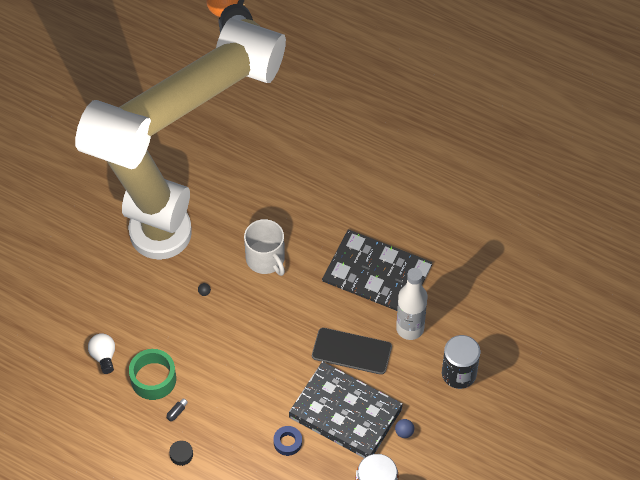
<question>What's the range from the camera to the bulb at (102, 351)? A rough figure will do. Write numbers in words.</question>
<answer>Three hundred eighty-four centimetres.</answer>
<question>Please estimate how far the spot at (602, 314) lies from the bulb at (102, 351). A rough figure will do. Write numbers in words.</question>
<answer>One hundred seven centimetres.</answer>
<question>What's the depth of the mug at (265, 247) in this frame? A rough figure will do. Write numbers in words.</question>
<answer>Four hundred two centimetres.</answer>
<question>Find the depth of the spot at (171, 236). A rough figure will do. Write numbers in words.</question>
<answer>Four hundred centimetres.</answer>
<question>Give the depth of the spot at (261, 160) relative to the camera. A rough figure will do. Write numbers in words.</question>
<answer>Four hundred fourteen centimetres.</answer>
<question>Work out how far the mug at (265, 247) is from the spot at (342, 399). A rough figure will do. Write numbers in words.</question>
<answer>Forty-two centimetres.</answer>
